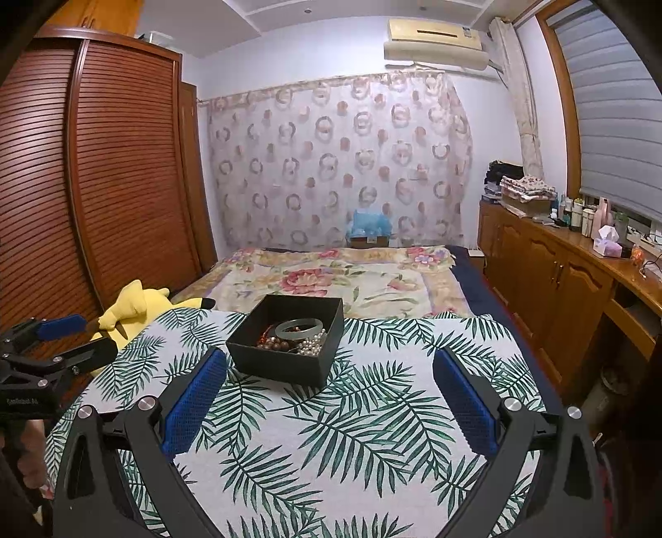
Judging by depth only, is pixel [392, 409] nearer to the viewer than pixel [392, 447]? Answer: No
I'm trying to figure out if pixel [454, 116] or pixel [300, 419] is closer to the camera. Which? Tell me briefly. Answer: Checking pixel [454, 116] against pixel [300, 419], the one with less depth is pixel [300, 419].
Compared with pixel [533, 285], is pixel [314, 349] farther from the camera? Answer: No
How far are pixel [300, 419] and pixel [392, 447] from each other, in centimeters? Tell me briefly. Answer: The distance of pixel [300, 419] from pixel [392, 447] is about 10.6 centimeters.
